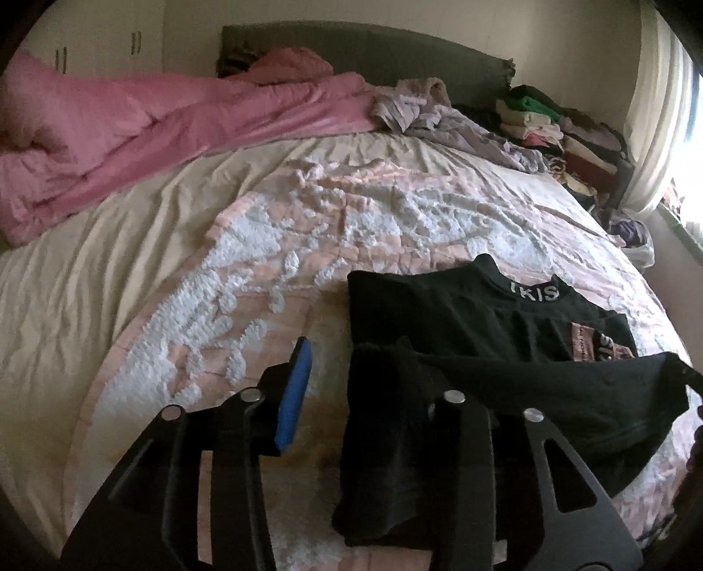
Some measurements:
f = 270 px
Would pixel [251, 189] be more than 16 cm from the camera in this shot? Yes
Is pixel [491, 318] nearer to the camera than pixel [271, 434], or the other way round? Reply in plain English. The nearer one is pixel [271, 434].
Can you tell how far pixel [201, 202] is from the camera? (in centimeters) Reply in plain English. Its depth is about 35.7 cm.
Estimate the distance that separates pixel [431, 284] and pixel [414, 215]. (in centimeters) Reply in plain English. ~15.5 cm
